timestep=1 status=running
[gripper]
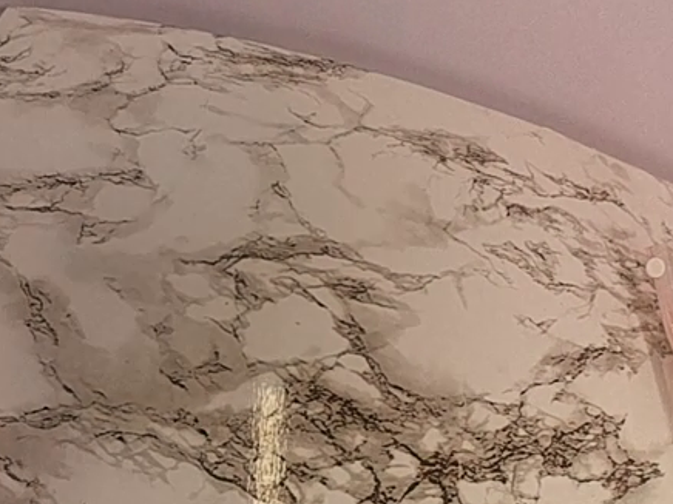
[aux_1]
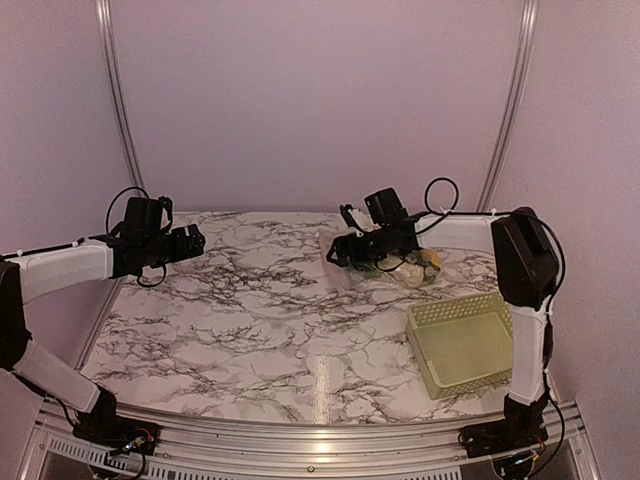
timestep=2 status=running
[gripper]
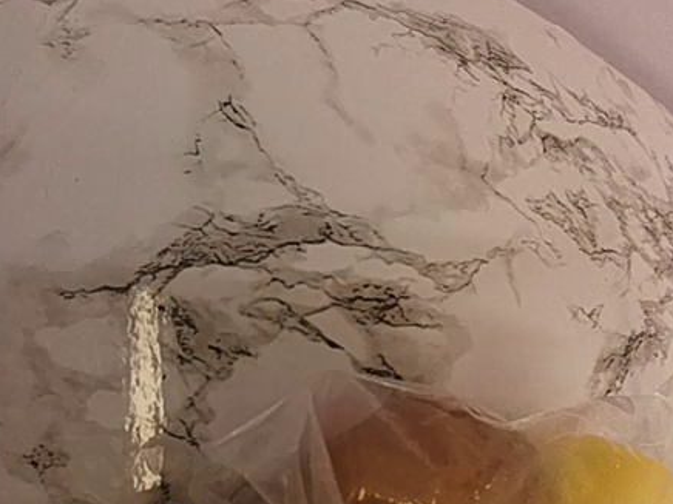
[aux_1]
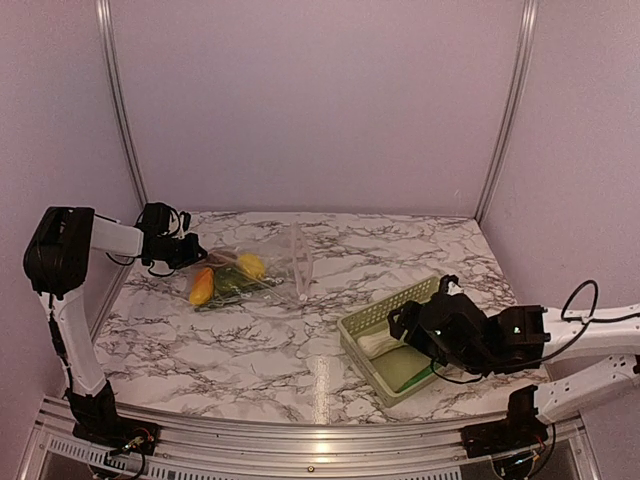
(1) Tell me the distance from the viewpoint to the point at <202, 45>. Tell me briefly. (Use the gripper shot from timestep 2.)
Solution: Maybe 17 centimetres.
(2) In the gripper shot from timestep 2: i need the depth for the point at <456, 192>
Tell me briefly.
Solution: About 21 centimetres from the camera.
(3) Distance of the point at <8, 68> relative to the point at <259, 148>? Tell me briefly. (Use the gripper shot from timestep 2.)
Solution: 8 centimetres or so.
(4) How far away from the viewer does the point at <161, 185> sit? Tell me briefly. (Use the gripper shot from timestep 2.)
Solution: Depth: 14 centimetres.
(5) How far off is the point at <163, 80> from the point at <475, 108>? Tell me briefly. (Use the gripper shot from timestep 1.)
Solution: Approximately 27 centimetres.
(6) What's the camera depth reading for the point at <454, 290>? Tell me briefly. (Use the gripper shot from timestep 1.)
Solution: 33 centimetres, roughly.
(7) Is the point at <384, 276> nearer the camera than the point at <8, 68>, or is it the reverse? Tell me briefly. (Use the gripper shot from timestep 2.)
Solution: The point at <8, 68>, by the look of it.
